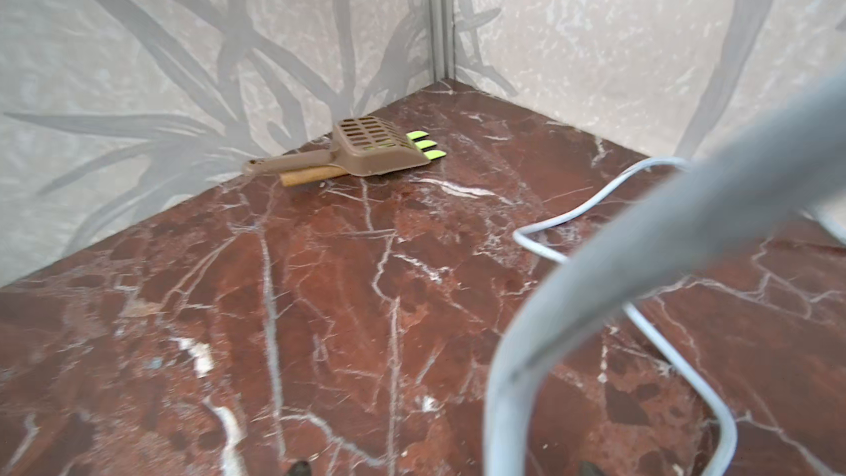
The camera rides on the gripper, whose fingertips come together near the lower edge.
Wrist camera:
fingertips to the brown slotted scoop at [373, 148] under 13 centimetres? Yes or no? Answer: no
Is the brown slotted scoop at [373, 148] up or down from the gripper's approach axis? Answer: up
